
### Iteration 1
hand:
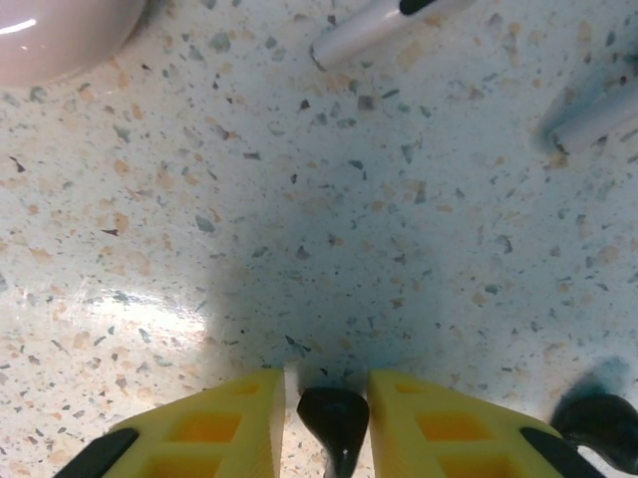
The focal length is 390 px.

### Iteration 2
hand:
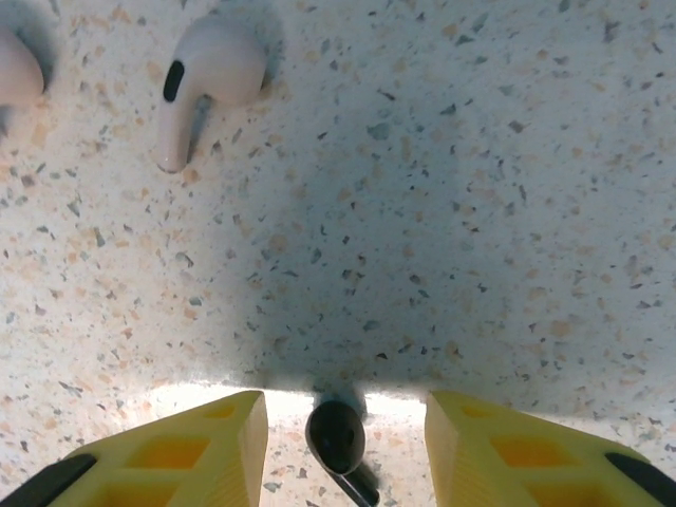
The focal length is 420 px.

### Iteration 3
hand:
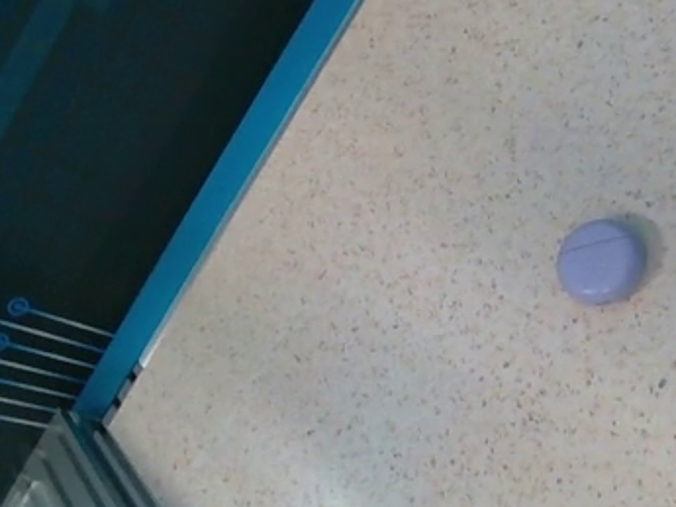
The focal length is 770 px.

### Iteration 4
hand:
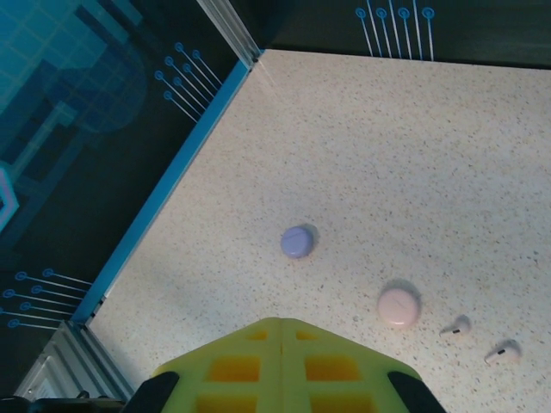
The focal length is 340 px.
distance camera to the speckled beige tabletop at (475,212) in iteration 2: 8.8 cm
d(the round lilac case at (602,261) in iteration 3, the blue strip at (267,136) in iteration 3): 36.4 cm
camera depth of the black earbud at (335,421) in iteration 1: 8.5 cm
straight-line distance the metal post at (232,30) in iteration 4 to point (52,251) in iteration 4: 59.5 cm
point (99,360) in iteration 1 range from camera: 9.1 cm
